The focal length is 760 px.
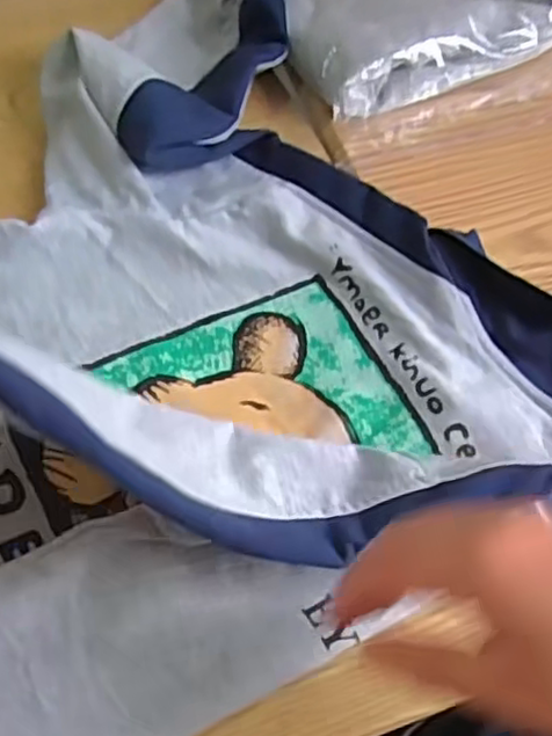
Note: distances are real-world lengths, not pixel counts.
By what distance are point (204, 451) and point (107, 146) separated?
0.740ft

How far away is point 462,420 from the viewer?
1.350 ft

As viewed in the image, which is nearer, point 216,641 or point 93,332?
point 216,641

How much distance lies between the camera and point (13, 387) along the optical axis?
10.19 inches

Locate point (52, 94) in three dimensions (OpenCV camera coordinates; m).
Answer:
(-0.146, -0.178, 0.519)

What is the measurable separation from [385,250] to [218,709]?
280 mm

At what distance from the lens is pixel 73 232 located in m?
0.478

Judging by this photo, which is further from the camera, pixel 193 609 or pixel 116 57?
pixel 116 57

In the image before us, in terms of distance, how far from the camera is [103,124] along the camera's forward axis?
0.498 m

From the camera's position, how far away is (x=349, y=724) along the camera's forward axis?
0.343 meters

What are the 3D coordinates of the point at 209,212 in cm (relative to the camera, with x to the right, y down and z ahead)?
(-4.2, -9.8, 49.6)

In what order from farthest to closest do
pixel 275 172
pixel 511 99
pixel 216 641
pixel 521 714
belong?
pixel 511 99
pixel 275 172
pixel 216 641
pixel 521 714

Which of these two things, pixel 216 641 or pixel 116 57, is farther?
pixel 116 57

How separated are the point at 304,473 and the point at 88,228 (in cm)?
21.1

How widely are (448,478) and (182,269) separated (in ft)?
0.682

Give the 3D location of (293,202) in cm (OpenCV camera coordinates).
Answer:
(1.2, -10.5, 49.9)

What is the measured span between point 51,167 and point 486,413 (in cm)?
31.4

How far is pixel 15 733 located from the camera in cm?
33.0

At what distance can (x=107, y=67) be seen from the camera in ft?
1.638

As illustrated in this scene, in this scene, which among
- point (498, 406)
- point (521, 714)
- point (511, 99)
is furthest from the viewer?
point (511, 99)

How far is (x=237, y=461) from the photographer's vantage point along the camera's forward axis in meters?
0.382

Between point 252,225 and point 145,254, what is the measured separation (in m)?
0.070

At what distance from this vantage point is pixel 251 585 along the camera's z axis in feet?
1.226
